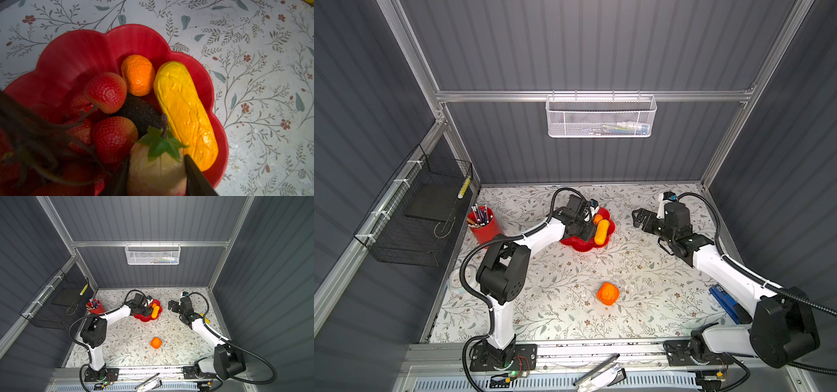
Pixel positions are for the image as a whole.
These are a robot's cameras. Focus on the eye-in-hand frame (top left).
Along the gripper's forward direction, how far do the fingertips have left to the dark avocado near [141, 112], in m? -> Approximately 0.048 m.
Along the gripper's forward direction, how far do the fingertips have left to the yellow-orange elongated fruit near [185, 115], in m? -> Approximately 0.034 m.
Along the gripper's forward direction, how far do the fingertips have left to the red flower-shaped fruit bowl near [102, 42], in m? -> Approximately 0.100 m.
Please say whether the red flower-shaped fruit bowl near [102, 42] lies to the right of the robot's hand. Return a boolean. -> False
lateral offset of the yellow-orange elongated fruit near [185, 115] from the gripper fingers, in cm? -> Right: 3.1 cm.
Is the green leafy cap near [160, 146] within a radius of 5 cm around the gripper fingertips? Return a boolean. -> True
